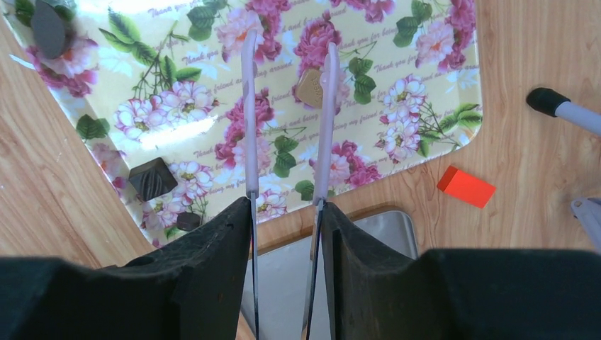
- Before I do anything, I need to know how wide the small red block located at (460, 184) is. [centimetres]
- 2.4 cm
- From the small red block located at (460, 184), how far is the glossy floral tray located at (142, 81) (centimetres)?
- 27.8 cm
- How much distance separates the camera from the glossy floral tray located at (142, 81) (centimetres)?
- 21.6 cm
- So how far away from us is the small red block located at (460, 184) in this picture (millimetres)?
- 278 mm
